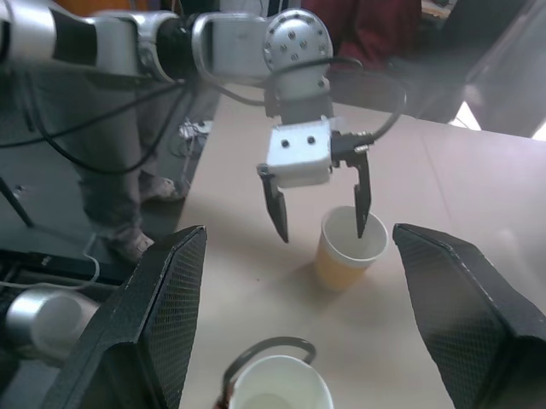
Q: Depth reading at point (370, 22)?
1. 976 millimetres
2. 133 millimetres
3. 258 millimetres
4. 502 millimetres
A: 1
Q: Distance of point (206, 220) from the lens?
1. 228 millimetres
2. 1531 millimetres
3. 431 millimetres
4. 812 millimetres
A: 3
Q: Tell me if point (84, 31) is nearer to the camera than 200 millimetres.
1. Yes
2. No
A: 2
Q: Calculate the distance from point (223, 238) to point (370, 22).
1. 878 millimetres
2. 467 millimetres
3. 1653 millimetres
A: 1
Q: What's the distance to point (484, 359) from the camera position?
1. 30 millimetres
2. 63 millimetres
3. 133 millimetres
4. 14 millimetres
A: 2
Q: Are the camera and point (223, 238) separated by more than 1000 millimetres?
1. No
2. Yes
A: 1
